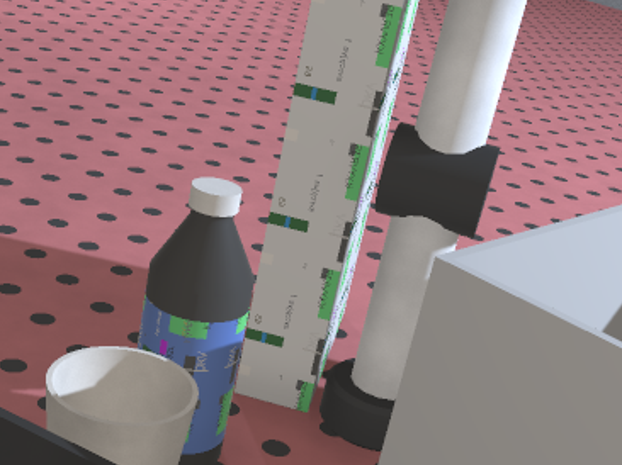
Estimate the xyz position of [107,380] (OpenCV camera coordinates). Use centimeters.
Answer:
(-11.0, 8.0, 55.0)

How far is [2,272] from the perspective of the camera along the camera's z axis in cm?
85.3

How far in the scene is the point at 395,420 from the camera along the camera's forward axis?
1.617 feet

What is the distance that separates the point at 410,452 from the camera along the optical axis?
489mm

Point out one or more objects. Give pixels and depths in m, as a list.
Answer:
- bottle (201,311): 0.600 m
- cup (135,447): 0.488 m
- box (330,156): 0.677 m

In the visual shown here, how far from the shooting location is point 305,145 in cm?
67.7

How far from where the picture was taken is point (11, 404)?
26.56 inches

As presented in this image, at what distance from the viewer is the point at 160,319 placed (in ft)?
2.00

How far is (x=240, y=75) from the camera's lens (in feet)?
5.46

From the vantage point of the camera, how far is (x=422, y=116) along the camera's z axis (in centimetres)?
66.4
